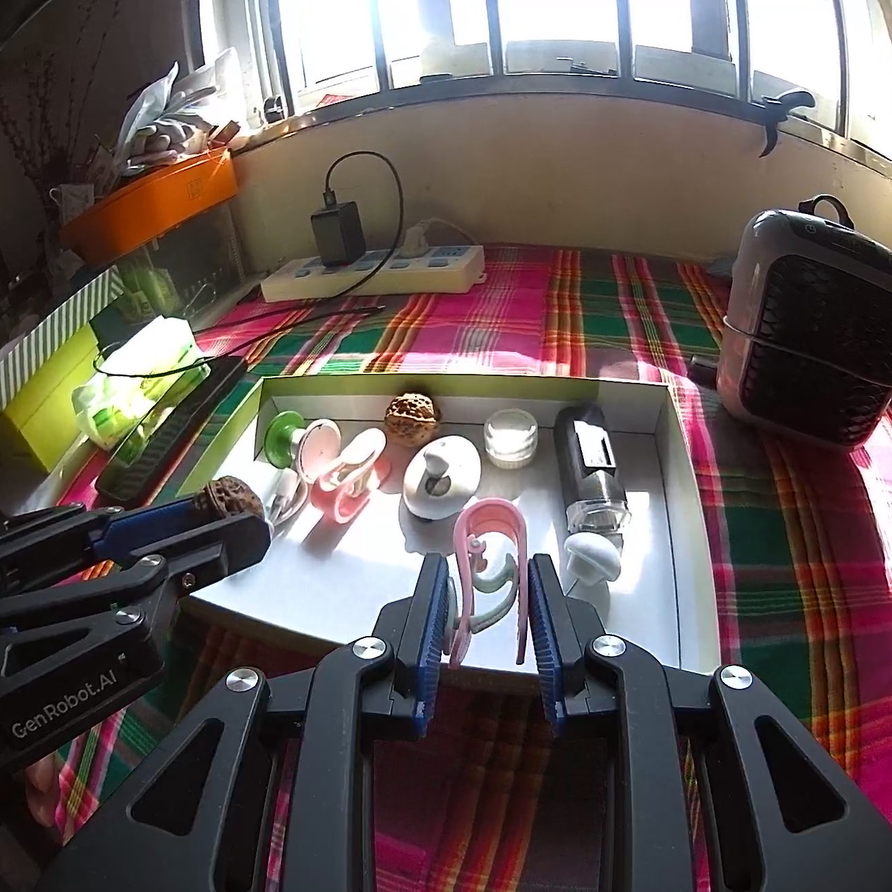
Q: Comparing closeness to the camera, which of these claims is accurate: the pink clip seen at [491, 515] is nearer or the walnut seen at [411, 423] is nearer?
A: the pink clip is nearer
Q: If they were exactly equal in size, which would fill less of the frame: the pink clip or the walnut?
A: the walnut
